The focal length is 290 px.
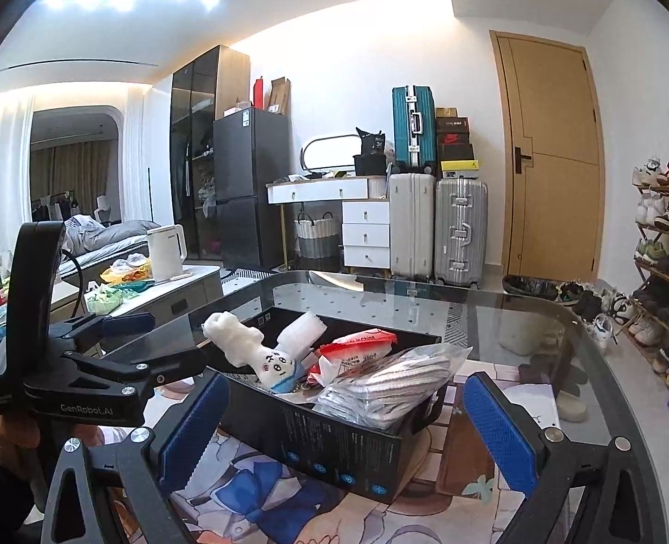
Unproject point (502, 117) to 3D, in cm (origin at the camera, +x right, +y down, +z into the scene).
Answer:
(129.4, -125.5, 172.3)

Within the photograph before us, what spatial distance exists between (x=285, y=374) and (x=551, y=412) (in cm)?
25.8

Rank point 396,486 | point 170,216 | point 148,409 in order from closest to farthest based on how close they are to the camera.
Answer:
point 396,486 < point 148,409 < point 170,216

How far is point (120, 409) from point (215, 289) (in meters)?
1.142

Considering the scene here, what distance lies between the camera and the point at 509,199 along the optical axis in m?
1.899

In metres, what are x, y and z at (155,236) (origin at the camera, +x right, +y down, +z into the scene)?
(-0.744, -0.160, 1.011)

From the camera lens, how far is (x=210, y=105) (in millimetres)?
2288

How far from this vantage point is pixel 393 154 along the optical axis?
190.5cm

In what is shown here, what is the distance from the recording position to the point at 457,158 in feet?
5.532

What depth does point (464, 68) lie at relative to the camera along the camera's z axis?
170.4 centimetres

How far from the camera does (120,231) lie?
1692mm

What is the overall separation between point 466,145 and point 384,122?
2.554 ft

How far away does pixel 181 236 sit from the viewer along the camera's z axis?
1.154 metres

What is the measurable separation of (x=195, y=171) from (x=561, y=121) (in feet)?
11.260

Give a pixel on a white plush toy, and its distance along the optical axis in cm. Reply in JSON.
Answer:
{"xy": [259, 350], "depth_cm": 21.9}

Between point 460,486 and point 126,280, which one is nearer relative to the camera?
point 460,486

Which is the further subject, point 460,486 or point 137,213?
point 137,213

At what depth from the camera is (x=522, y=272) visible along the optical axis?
6.556ft

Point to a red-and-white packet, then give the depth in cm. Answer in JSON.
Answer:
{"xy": [357, 346], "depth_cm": 19.3}
